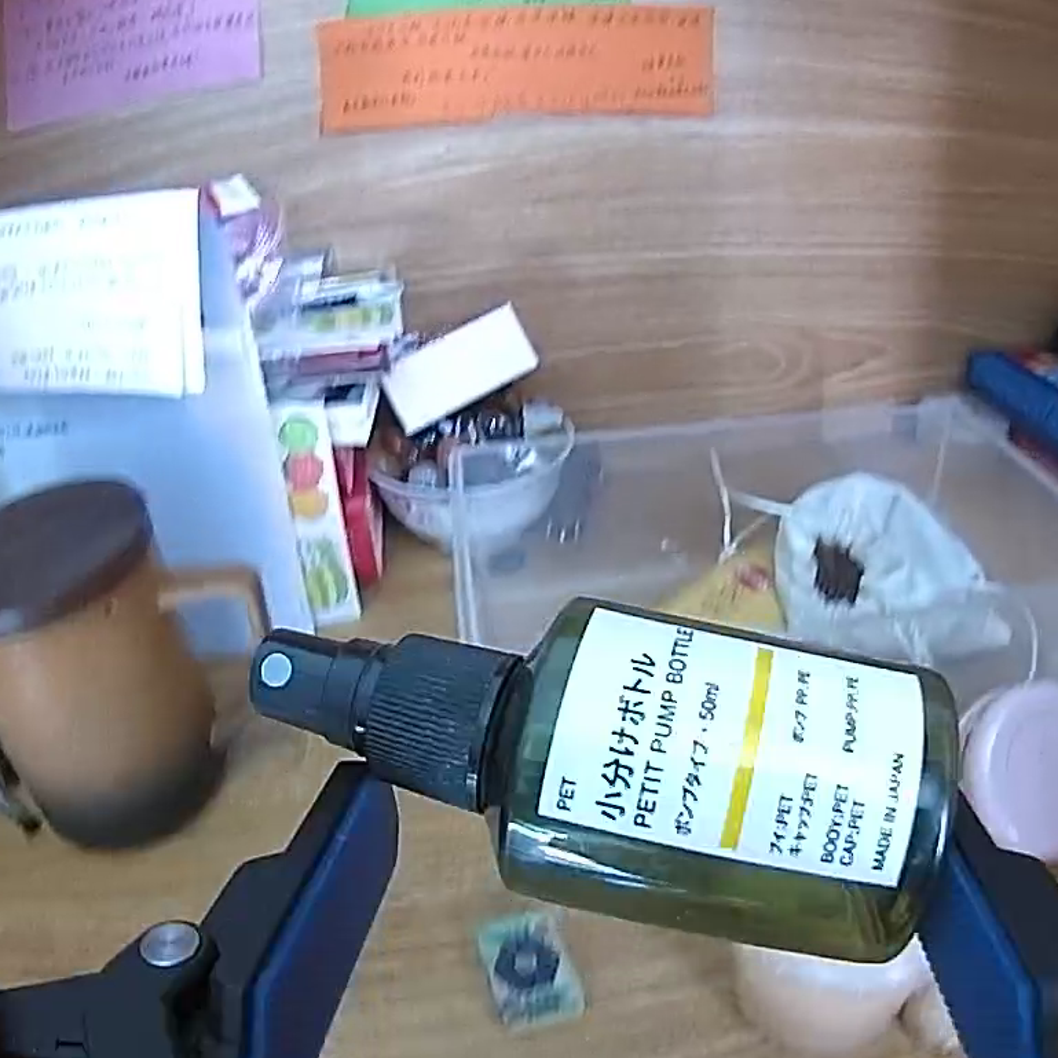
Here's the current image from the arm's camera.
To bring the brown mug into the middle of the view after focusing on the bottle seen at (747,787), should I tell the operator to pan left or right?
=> left
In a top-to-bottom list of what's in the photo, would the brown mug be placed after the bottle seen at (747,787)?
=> no
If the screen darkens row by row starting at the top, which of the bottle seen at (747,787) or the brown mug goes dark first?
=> the brown mug
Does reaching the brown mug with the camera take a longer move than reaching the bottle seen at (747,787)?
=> yes
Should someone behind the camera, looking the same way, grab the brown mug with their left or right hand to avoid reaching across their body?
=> left
